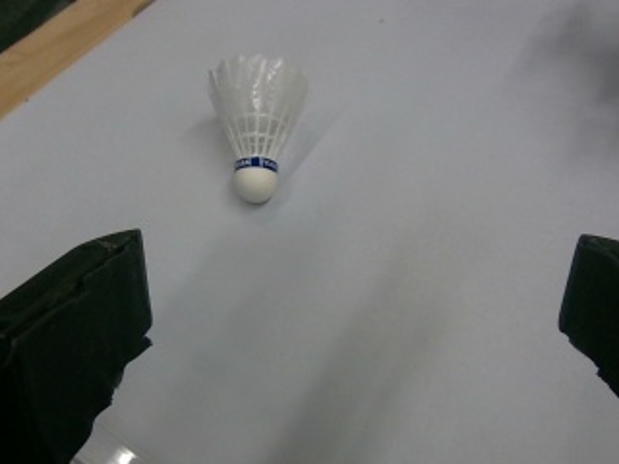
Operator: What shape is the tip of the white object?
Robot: Its tip is rounded, like a dome.
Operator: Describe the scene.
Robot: A white shuttlecock with a blue band lies on a plain pale surface. Two dark gripper fingers show at the left and right edges, and a strip of light wood crosses the top left corner.
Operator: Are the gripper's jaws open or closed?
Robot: The jaws are open, with a wide gap between them.
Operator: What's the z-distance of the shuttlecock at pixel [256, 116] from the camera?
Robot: Looking through the camera, the shuttlecock at pixel [256, 116] is about 246 mm away.
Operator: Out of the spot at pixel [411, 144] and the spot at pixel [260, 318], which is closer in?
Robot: Of the spot at pixel [411, 144] and the spot at pixel [260, 318], the camera is closer to the spot at pixel [260, 318].
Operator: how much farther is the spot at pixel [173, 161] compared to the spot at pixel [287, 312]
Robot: Compared with the spot at pixel [287, 312], the spot at pixel [173, 161] is farther from the lens by 52 mm.
